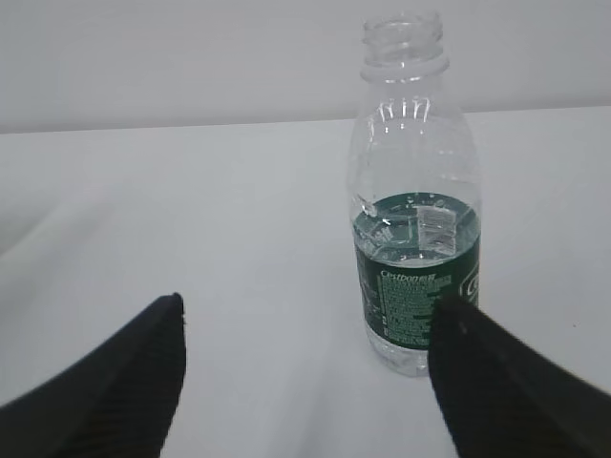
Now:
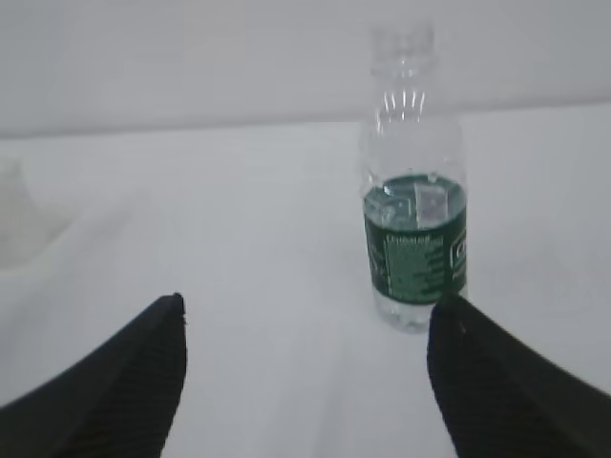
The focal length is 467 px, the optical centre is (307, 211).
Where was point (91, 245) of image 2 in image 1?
[58, 256]
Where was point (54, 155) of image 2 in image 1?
[33, 149]
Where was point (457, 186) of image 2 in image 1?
[470, 215]
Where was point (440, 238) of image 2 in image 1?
[447, 276]
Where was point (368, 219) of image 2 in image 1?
[359, 249]
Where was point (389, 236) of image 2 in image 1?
[385, 271]
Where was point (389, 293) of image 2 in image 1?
[384, 334]
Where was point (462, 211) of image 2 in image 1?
[475, 242]
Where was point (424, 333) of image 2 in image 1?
[426, 380]
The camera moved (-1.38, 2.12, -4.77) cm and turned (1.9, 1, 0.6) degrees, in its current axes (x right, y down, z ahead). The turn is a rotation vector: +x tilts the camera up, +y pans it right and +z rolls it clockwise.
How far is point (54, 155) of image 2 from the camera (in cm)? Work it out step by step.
In image 1: (33, 149)
Lens distortion: small
Corrected for the turn = (33, 149) rotated by (-1.9, -1, -0.6) degrees = (22, 167)
Parallax in x = 22 - 54 = -32 px
Pixels from centre = 22 - 307 = -285 px
Depth = (focal length * move right - pixels from centre * move ahead) / parallax = (467 * (-1.38) - (-285) * (-4.77)) / (-32) = (-644.46 - 1359.45) / (-32) = -2003.91 / (-32) = 62.6 cm
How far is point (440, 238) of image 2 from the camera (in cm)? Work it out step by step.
In image 1: (447, 276)
Lens distortion: small
Corrected for the turn = (447, 276) rotated by (-1.9, -1, -0.6) degrees = (440, 290)
Parallax in y = 290 - 238 = 52 px
Pixels from centre = 290 - 211 = 79 px
Depth = (focal length * move down - pixels from centre * move ahead) / parallax = (467 * 2.12 - 79 * (-4.77)) / 52 = (990.04 - (-376.83)) / 52 = 1366.87 / 52 = 26.3 cm
